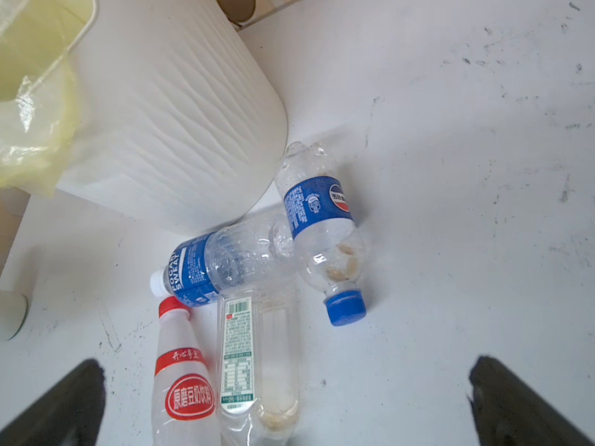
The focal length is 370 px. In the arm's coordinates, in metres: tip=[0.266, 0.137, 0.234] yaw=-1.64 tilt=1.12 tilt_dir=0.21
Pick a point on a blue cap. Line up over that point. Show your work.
Blue cap: pixel (347, 310)
Spot straight below the gripper: (447, 414)
Offset right in the image ≈ -0.053 m
Offset up in the image ≈ 0.064 m
Image right, in the arm's axes = (cos(yaw), sin(yaw)) = (cos(-1.64), sin(-1.64)) = (-0.069, -0.998)
Image up, in the arm's axes = (-sin(yaw), cos(yaw)) = (0.998, -0.069)
Move = offset right × image right + offset up × image up = -0.053 × (-0.069, -0.998) + 0.064 × (0.998, -0.069) = (0.068, 0.048) m
Target = tip + move = (0.266, 0.137) + (0.068, 0.048) = (0.334, 0.185) m
Distance to move = √(0.068² + 0.048²) = 0.083 m
Lined up already (within 0.02 m)? 0.083 ≥ 0.02, so no
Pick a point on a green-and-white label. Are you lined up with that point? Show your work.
Green-and-white label: pixel (237, 347)
Spot straight below the gripper: (447, 414)
Offset right in the image ≈ -0.138 m
Offset up in the image ≈ 0.042 m
Image right, in the arm's axes = (cos(yaw), sin(yaw)) = (cos(-1.64), sin(-1.64)) = (-0.069, -0.998)
Image up, in the arm's axes = (-sin(yaw), cos(yaw)) = (0.998, -0.069)
Move = offset right × image right + offset up × image up = -0.138 × (-0.069, -0.998) + 0.042 × (0.998, -0.069) = (0.051, 0.135) m
Target = tip + move = (0.266, 0.137) + (0.051, 0.135) = (0.317, 0.272) m
Distance to move = √(0.051² + 0.135²) = 0.144 m
Lined up (within 0.02 m)? 0.144 ≥ 0.02, so no
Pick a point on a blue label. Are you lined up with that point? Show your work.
Blue label: pixel (314, 203)
Spot straight below the gripper: (447, 414)
Offset right in the image ≈ -0.066 m
Offset up in the image ≈ 0.145 m
Image right, in the arm's axes = (cos(yaw), sin(yaw)) = (cos(-1.64), sin(-1.64)) = (-0.069, -0.998)
Image up, in the arm's axes = (-sin(yaw), cos(yaw)) = (0.998, -0.069)
Move = offset right × image right + offset up × image up = -0.066 × (-0.069, -0.998) + 0.145 × (0.998, -0.069) = (0.149, 0.056) m
Target = tip + move = (0.266, 0.137) + (0.149, 0.056) = (0.415, 0.193) m
Distance to move = √(0.149² + 0.056²) = 0.159 m
Lined up (within 0.02 m)? 0.159 ≥ 0.02, so no
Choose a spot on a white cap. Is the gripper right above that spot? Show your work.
White cap: pixel (157, 281)
Spot straight below the gripper: (447, 414)
Offset right in the image ≈ -0.257 m
Offset up in the image ≈ 0.112 m
Image right, in the arm's axes = (cos(yaw), sin(yaw)) = (cos(-1.64), sin(-1.64)) = (-0.069, -0.998)
Image up, in the arm's axes = (-sin(yaw), cos(yaw)) = (0.998, -0.069)
Move = offset right × image right + offset up × image up = -0.257 × (-0.069, -0.998) + 0.112 × (0.998, -0.069) = (0.130, 0.249) m
Target = tip + move = (0.266, 0.137) + (0.130, 0.249) = (0.396, 0.386) m
Distance to move = √(0.130² + 0.249²) = 0.281 m
Lined up (within 0.02 m)? 0.281 ≥ 0.02, so no
